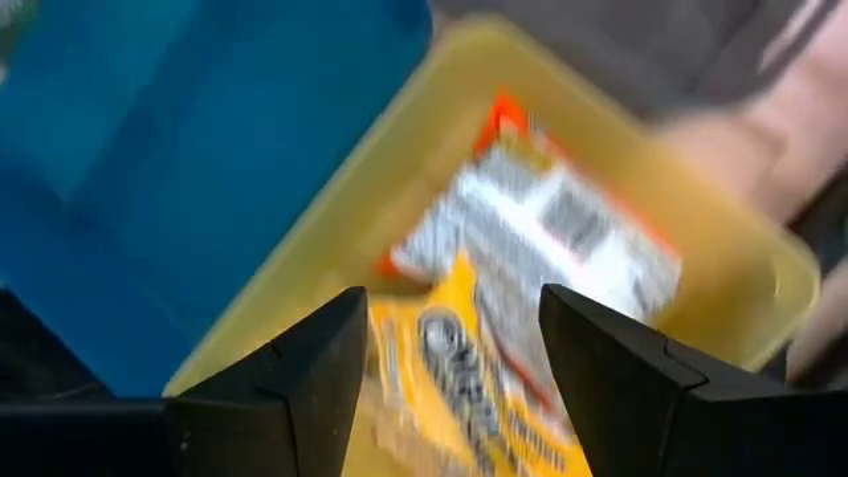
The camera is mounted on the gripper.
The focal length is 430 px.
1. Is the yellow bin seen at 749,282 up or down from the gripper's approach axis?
down
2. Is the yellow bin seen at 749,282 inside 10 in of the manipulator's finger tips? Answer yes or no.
yes
